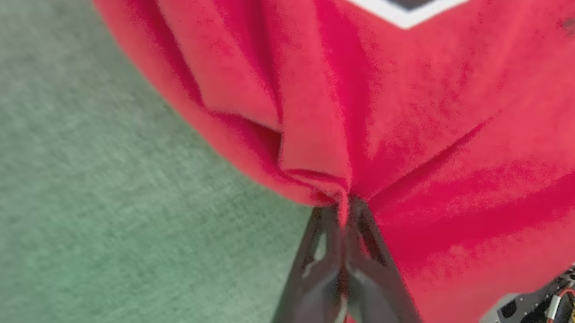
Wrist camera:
### how far away is point (477, 245) from the camera in this shot
[A] 25.6 cm
[B] 17.3 cm
[C] 7.9 cm
[D] 11.7 cm
[D] 11.7 cm

### How much distance lies between point (491, 48) and point (292, 212), point to point?
[A] 4.2 cm
[B] 7.3 cm
[B] 7.3 cm

### Please determine how far apart point (558, 144) and point (133, 21) are.
[A] 13.0 cm
[B] 6.6 cm
[A] 13.0 cm

### Say the depth of point (38, 120).
[A] 9.2 cm
[B] 18.9 cm
[A] 9.2 cm

### Range to point (292, 212)?
[A] 11.6 cm
[B] 21.4 cm
[A] 11.6 cm

### What's the distance from my viewpoint to point (133, 21)?
[A] 8.0 cm
[B] 2.5 cm
[C] 4.4 cm
[A] 8.0 cm

### Where along the depth axis is point (186, 258), counting from the camera?
[A] 11.2 cm
[B] 23.5 cm
[C] 49.2 cm
[A] 11.2 cm

